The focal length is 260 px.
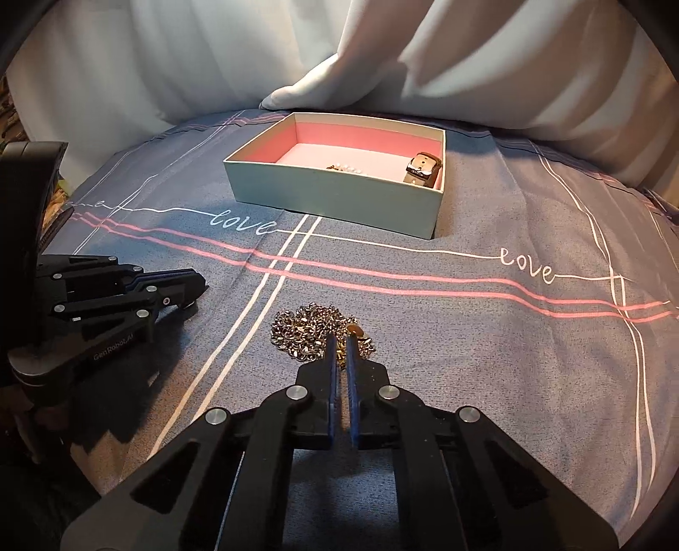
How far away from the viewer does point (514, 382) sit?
11.4cm

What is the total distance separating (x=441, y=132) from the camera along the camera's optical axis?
0.836ft

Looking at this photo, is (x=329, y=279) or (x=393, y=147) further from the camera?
(x=393, y=147)

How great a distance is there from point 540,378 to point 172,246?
302mm

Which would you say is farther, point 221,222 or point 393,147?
point 393,147

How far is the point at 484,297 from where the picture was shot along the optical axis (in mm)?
154

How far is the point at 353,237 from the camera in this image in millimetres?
207

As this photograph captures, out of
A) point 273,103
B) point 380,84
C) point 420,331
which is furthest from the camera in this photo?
point 273,103

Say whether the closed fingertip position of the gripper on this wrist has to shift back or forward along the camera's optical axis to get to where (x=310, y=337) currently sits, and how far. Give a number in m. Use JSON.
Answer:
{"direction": "forward", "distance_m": 0.019}

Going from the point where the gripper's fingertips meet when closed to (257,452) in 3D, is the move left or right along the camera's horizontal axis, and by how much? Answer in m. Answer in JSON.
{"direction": "left", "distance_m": 0.021}

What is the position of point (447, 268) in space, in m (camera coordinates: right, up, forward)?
(0.078, 0.004, 0.177)

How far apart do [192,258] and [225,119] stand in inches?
17.63

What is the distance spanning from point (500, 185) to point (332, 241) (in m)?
0.198

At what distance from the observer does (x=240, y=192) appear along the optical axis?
9.39 inches

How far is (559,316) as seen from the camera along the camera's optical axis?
14.2 centimetres

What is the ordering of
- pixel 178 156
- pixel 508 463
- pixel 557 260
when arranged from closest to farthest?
pixel 508 463, pixel 557 260, pixel 178 156

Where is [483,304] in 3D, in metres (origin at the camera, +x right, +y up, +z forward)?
(0.094, -0.019, 0.151)

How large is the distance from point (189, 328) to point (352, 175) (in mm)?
159

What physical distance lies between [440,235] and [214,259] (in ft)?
0.612

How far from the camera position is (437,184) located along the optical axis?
0.184 metres

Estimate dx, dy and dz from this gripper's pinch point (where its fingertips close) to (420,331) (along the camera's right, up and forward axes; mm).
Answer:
(47, 3, 16)

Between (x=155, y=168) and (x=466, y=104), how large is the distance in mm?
531

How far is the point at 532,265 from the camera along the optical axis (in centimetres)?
17.3

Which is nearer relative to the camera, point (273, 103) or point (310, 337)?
point (310, 337)

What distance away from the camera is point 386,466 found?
94 millimetres

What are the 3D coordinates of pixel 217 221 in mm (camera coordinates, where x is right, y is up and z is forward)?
(-113, 49, 223)

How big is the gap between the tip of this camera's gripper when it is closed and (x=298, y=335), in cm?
3.1
